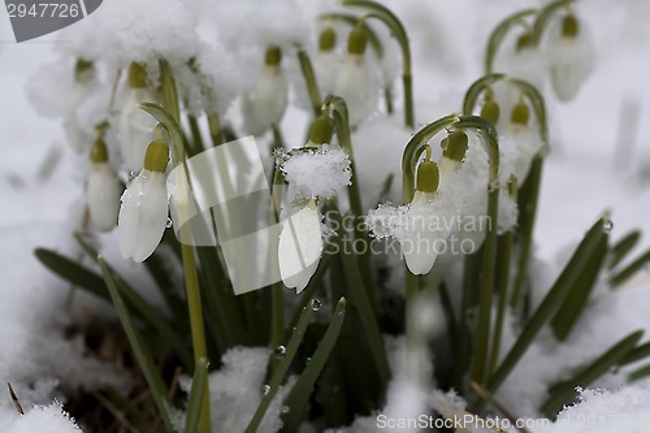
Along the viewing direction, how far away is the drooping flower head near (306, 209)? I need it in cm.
26.7 cm
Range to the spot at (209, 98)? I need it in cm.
32.3 cm
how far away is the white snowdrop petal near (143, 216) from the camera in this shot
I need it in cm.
26.5 cm
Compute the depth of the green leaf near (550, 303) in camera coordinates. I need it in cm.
30.7 cm
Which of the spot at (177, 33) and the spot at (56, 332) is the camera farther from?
the spot at (56, 332)
